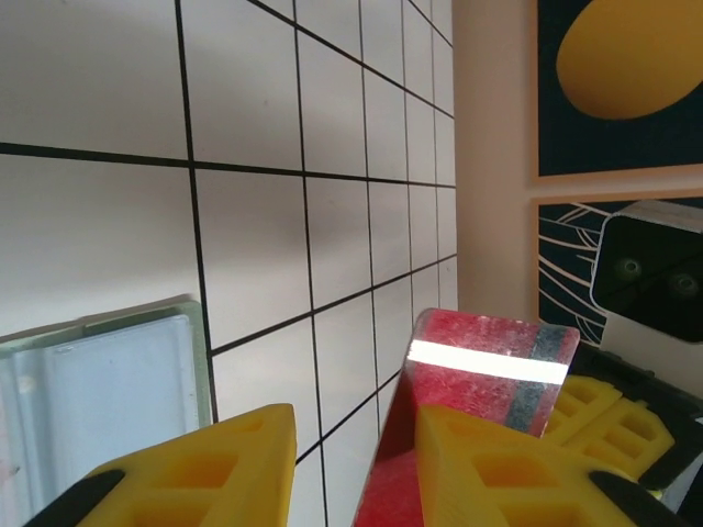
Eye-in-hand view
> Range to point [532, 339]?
About 0.101 m
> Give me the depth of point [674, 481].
About 0.118 m
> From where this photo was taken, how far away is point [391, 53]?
About 0.435 m
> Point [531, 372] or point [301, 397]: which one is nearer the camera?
Point [531, 372]
